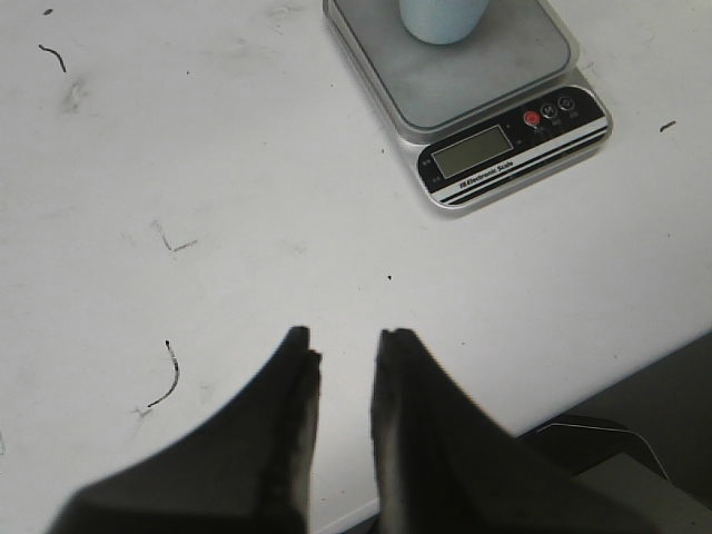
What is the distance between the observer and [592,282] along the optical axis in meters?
0.37

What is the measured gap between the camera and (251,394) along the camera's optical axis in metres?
0.09

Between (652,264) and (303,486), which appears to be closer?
(303,486)

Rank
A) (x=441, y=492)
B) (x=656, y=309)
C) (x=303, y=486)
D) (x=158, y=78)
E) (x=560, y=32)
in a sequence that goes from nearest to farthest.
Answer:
1. (x=441, y=492)
2. (x=303, y=486)
3. (x=656, y=309)
4. (x=560, y=32)
5. (x=158, y=78)

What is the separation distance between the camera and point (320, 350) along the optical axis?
35.5 cm

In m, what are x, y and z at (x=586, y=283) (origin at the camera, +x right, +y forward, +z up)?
(0.155, 0.369, -0.028)

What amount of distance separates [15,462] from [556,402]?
13.15 inches

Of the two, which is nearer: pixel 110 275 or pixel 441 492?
pixel 441 492

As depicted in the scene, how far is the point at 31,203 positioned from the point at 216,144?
13.4 centimetres

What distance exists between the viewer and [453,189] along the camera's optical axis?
371 millimetres

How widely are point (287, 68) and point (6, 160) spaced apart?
21.6 centimetres

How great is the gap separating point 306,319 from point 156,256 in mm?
113

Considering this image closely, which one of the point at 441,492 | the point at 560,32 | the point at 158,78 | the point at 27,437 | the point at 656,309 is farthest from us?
the point at 158,78

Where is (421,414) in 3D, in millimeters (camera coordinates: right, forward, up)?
(11, 90, -28)

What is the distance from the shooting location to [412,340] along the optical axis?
11.9cm

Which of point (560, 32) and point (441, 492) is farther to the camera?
point (560, 32)

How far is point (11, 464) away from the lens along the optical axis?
1.089 ft

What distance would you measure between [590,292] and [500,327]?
6.6 cm

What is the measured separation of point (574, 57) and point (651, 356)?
21.0cm

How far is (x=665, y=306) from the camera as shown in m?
0.36

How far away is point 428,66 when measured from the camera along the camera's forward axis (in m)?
0.38

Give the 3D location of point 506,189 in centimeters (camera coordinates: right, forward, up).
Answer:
(10.3, 37.7, 3.6)

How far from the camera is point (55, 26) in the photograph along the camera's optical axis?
438 millimetres
